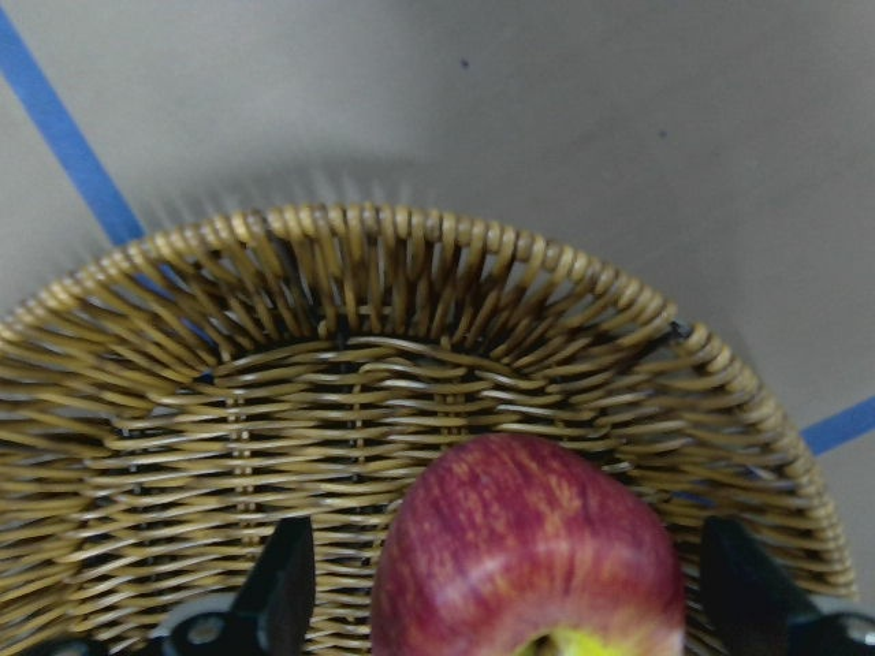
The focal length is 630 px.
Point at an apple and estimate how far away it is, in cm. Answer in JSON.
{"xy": [521, 552], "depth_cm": 11.4}
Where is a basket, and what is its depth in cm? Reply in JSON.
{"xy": [248, 369], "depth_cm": 16.5}
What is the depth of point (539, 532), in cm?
11.6
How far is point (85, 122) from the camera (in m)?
0.158
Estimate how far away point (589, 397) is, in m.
0.166
